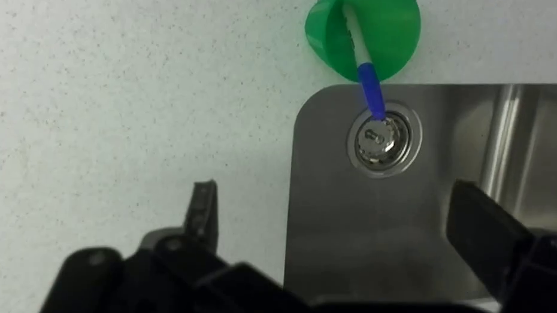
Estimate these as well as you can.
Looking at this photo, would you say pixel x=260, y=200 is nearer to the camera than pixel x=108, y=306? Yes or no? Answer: No.
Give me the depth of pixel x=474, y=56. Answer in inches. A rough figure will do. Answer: 18
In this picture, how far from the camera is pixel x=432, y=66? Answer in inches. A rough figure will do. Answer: 17
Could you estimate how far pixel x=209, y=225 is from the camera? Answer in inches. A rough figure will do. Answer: 5
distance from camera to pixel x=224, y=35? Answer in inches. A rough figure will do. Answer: 15
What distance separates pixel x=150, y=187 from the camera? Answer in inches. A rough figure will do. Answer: 16
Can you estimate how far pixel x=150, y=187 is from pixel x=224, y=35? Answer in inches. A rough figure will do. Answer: 6
